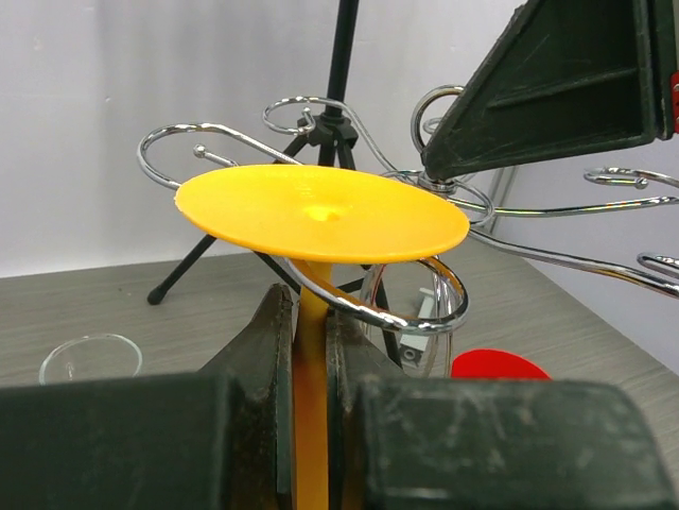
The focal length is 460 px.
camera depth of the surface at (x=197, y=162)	65.7 centimetres
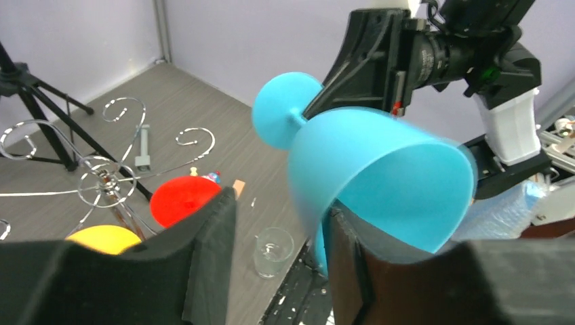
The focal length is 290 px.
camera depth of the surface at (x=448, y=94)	66.5 centimetres
